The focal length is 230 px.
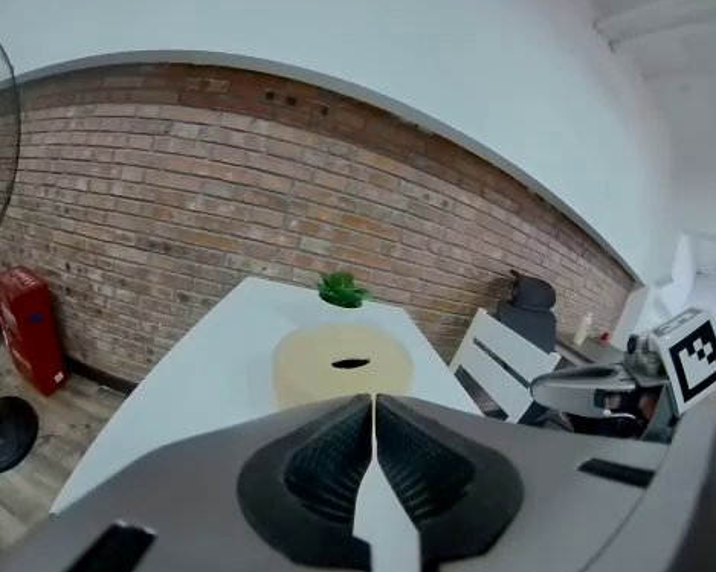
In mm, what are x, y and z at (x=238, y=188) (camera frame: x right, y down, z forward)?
(-409, -331, 707)

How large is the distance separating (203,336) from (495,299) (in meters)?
1.177

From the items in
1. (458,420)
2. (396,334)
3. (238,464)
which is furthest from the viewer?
(396,334)

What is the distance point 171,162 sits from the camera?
0.628 metres

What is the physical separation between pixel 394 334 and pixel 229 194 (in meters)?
0.715

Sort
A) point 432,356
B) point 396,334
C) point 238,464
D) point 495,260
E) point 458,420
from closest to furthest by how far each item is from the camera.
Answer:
point 238,464 < point 458,420 < point 432,356 < point 396,334 < point 495,260

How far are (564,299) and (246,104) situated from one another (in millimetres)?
1925

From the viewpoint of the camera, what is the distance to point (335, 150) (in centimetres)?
72.3

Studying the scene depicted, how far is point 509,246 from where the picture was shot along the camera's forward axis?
0.966 meters

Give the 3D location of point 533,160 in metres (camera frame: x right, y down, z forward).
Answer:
(0.706, -0.507, 0.718)

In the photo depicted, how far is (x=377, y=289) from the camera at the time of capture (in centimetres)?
91.2

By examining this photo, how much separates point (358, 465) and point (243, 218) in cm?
82.3

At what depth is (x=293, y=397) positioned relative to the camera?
0.896 ft

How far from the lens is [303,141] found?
2.279 feet

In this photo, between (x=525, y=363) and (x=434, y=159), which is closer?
(x=525, y=363)

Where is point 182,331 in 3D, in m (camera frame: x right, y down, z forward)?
(-0.722, 0.191, 0.821)

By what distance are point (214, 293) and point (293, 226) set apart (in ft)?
1.302

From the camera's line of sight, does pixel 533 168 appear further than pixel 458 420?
Yes

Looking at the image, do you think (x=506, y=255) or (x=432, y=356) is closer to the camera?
(x=432, y=356)

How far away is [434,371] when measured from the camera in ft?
1.733

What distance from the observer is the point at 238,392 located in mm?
326

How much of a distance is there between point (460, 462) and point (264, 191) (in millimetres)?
844

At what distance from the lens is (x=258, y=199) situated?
0.730 metres
